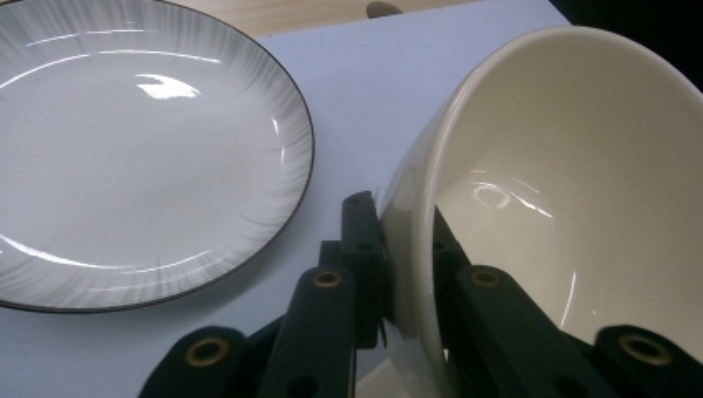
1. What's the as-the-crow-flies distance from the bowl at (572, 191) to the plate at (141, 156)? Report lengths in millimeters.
205
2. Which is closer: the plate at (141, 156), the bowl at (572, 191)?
bowl
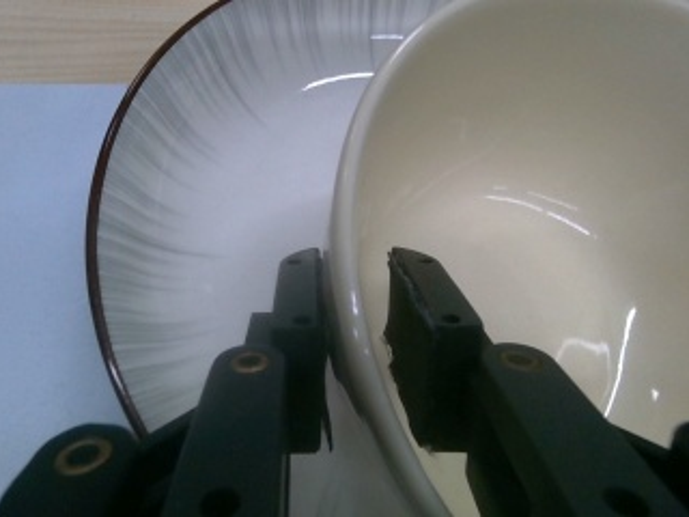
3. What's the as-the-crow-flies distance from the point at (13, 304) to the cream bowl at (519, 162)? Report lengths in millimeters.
141
